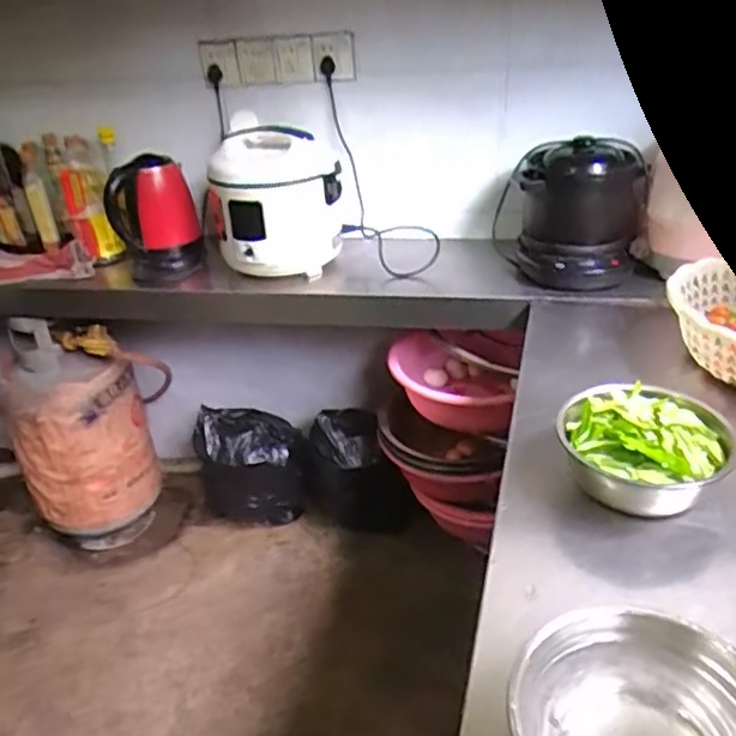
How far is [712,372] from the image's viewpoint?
0.958 metres

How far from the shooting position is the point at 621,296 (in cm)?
125.0

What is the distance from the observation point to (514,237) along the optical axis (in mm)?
1451

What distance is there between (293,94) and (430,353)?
0.676 m

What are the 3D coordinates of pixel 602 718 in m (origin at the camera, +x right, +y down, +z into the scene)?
(0.190, 0.284, 0.545)

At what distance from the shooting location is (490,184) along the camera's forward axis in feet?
4.888

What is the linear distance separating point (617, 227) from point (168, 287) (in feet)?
3.075

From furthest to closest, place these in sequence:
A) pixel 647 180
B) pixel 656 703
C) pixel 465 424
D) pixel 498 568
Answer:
pixel 465 424 > pixel 647 180 > pixel 498 568 > pixel 656 703

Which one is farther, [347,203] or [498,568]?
[347,203]

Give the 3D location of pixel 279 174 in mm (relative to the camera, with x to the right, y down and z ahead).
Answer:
(-169, -372, 1294)

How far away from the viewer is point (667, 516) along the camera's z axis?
2.437 ft

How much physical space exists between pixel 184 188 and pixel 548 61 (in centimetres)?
80.9

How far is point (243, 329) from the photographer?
1.552 metres

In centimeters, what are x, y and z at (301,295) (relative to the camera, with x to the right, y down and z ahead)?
(-13.9, -15.1, 140.5)

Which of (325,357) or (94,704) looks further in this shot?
(325,357)

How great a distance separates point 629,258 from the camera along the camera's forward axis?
50.56 inches

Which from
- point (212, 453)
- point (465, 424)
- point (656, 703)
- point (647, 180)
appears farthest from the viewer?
point (212, 453)

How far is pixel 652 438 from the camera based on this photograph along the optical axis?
2.424 feet

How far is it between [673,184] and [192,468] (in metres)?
1.510

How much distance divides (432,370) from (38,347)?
91.4 cm

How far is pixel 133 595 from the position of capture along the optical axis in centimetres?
161.2

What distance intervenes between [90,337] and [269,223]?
1.815 feet
